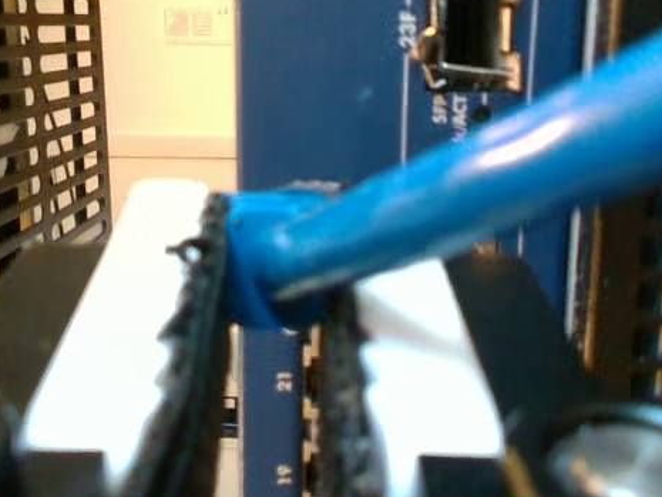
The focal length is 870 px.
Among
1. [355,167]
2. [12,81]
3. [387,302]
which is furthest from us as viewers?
[12,81]

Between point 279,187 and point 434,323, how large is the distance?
0.134 feet

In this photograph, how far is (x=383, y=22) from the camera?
0.11 metres

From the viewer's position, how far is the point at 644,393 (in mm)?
107

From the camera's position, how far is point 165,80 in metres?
2.22

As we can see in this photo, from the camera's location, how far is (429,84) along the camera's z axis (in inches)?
4.26

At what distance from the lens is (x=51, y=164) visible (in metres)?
0.42

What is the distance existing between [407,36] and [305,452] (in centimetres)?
5.8

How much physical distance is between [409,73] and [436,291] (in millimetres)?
36

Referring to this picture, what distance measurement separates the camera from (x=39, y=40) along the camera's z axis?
0.40 metres

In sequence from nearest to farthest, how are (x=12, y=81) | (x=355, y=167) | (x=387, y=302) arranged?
(x=387, y=302), (x=355, y=167), (x=12, y=81)

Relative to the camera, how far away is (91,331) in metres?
0.07

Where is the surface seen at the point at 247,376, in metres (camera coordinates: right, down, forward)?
(-0.012, 0.018, 0.120)

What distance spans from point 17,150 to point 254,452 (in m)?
0.30

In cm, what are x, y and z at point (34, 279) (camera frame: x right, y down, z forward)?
(-2.9, 0.3, 8.3)

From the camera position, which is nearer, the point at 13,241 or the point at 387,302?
the point at 387,302

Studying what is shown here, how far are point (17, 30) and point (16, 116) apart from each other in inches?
1.47

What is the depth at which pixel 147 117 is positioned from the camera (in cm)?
226.0

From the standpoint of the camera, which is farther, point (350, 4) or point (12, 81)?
point (12, 81)

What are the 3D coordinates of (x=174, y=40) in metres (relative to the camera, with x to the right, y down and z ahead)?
(-0.401, -0.533, 2.195)

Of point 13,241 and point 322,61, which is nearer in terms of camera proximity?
point 322,61

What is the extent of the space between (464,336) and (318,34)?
4.8cm

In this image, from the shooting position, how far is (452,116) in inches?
4.31
